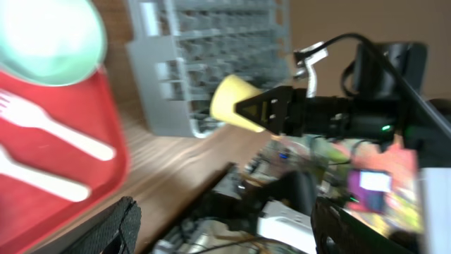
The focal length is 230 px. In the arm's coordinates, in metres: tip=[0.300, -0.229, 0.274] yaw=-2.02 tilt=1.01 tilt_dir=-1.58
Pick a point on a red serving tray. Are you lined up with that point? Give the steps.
Red serving tray: at (79, 104)
Spot straight below the gripper: (20, 142)
Error right in the picture ~ 0.063 m
Error up in the picture ~ 0.045 m
Picture right, in the arm's axes = (cos(yaw), sin(yaw)) = (cos(-2.02), sin(-2.02)) = (-0.434, -0.901)
Picture up, in the arm's axes = (-sin(yaw), cos(yaw)) = (0.901, -0.434)
Move = error right * picture right + error up * picture up = 0.063 * (-0.434, -0.901) + 0.045 * (0.901, -0.434) = (0.013, -0.076) m
New position = tip + move = (0.300, -0.229) + (0.013, -0.076) = (0.313, -0.305) m
Distance to move = sqrt(0.013**2 + (-0.076)**2) = 0.077 m
Lined up (within 0.02 m)? 0.077 >= 0.02, so no
